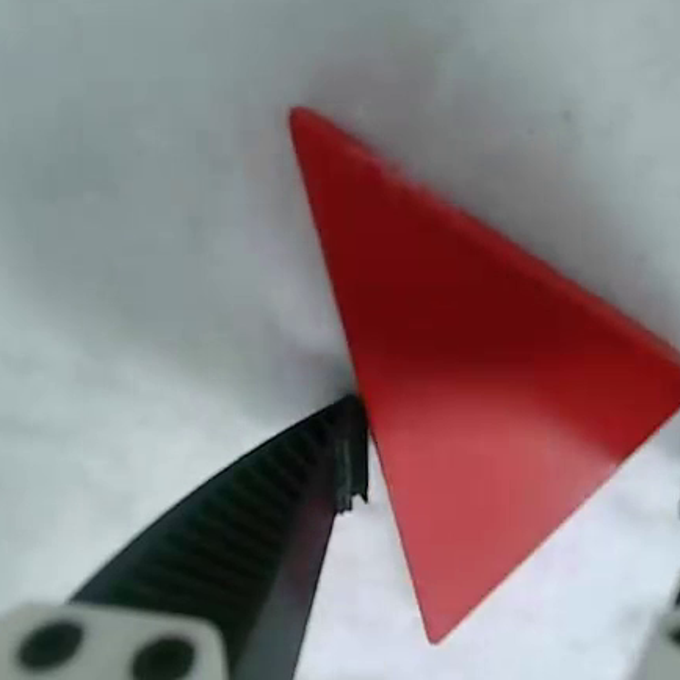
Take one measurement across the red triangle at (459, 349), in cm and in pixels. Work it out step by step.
Real size ≈ 4.1 cm
Edge pixels: (357, 378), (614, 307)
Size in pixels = √((614 - 357)² + (378 - 307)²) = 267 px
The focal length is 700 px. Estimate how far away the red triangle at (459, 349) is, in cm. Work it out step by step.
Distance from the camera = focal length · real size / size in pixels = 700 · 4.1 / 267 = 10.7 cm
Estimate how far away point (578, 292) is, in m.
0.105
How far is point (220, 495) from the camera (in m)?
0.098
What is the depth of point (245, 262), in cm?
10.8
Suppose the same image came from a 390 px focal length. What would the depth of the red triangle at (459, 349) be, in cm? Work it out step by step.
Distance from the camera = focal length · real size / size in pixels = 390 · 4.1 / 267 = 6.0 cm
